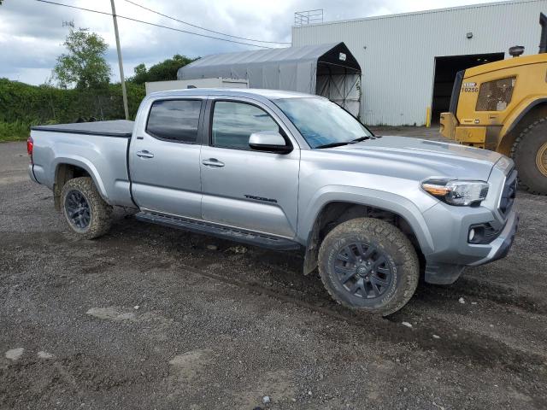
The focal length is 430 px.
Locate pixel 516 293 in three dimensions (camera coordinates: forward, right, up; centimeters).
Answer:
(390, 221, -81)

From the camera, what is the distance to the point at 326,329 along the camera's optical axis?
11.0 feet

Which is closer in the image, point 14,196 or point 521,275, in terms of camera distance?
point 521,275

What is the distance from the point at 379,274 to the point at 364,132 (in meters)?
1.80

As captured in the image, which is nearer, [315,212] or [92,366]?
[92,366]

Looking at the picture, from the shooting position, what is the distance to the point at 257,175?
12.8 feet

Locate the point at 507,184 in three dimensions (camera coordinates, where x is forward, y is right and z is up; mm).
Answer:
(3434, 1875, 168)

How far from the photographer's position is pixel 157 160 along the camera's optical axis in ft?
15.1

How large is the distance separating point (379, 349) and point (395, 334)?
0.26 metres

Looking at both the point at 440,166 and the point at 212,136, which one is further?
the point at 212,136

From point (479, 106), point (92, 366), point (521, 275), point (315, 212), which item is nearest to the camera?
point (92, 366)

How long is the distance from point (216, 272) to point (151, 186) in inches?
47.6

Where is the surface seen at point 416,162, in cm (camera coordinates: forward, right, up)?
(330, 110, 33)

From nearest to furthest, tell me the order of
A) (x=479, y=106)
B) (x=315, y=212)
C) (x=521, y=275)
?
(x=315, y=212) → (x=521, y=275) → (x=479, y=106)

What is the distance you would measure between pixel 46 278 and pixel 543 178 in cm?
758

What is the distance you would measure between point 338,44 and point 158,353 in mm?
21413

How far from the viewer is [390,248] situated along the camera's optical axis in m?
3.31

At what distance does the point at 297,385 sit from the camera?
106 inches

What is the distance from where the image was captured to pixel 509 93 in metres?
7.52

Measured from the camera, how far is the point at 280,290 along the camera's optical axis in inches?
159

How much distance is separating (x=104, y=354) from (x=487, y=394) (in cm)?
254

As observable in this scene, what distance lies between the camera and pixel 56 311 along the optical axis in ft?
12.1

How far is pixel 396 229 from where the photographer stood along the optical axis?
3371mm
